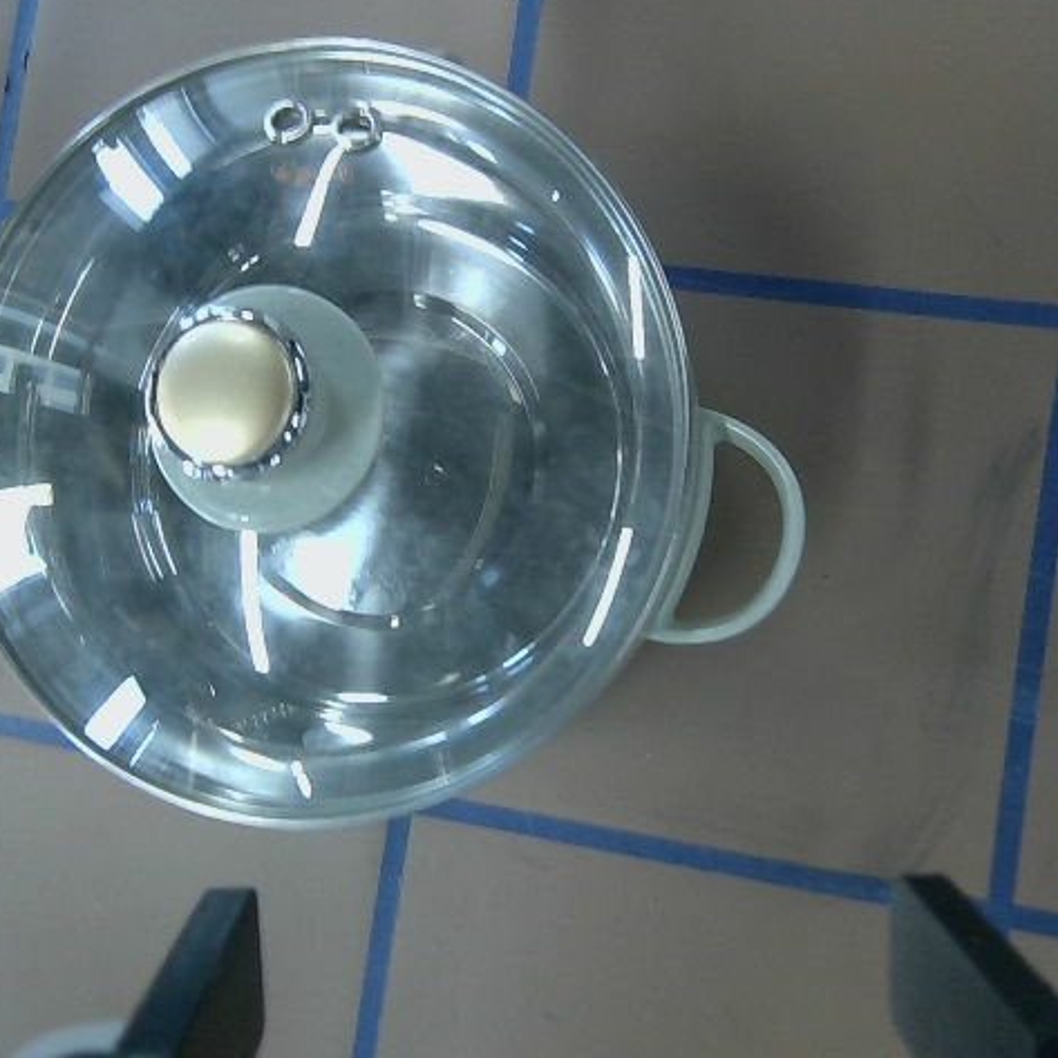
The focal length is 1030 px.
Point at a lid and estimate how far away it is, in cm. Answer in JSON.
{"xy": [318, 414], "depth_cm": 26.6}
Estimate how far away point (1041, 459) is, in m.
0.41
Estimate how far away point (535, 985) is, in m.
0.43
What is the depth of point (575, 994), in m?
0.43
